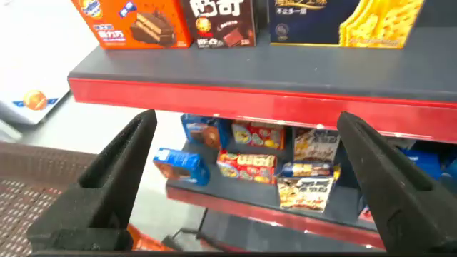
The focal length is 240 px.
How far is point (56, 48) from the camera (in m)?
1.56
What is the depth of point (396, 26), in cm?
25.9
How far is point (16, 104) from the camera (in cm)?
135.9
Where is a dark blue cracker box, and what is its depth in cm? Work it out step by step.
Position in the image: (181, 165)
Endpoints: (153, 160), (208, 171)
Apparent size = sqrt((208 - 153)^2 + (171 - 160)^2) = 56 px
Actual size: about 14.9 cm
Depth = focal length * actual size / apparent size = 240 * 14.9 / 56 = 63.9 cm
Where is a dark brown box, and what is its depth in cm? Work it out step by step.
Position in the image: (221, 21)
Endpoints: (188, 24), (255, 24)
Apparent size = 255 - 188 = 67 px
Actual size: about 9.2 cm
Depth = focal length * actual size / apparent size = 240 * 9.2 / 67 = 33.0 cm
